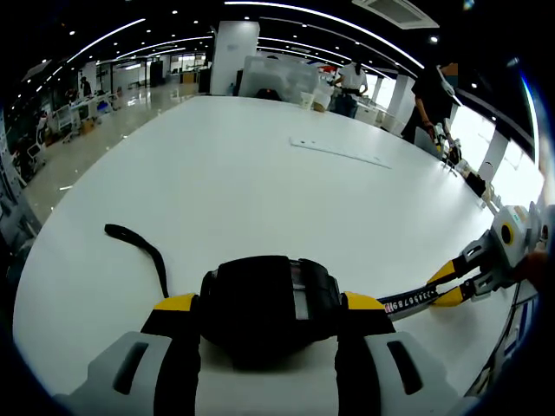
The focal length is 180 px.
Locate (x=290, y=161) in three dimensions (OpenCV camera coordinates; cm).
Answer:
(3.3, -9.8, 35.0)

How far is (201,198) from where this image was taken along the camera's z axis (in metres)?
0.237

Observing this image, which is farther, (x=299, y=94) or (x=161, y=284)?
(x=299, y=94)

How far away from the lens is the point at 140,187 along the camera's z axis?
23.4cm

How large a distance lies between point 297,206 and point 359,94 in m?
2.963

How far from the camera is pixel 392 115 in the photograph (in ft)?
13.799

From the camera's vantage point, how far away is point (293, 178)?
1.000ft

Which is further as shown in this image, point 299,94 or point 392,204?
point 299,94

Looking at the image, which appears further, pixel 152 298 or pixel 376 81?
pixel 376 81

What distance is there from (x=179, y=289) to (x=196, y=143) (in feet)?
1.050

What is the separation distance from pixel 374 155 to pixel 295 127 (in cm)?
26.6

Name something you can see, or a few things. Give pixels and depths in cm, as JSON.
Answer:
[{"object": "rigid tape measure case", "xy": [269, 304], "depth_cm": 7.2}]

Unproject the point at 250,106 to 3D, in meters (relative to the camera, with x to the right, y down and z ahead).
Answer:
(-0.098, -0.451, 0.687)

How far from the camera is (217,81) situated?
3792 mm

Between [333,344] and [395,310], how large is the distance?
80 mm

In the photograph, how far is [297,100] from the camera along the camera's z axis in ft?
2.931

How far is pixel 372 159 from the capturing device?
46.6 cm

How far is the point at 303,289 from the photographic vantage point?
79mm
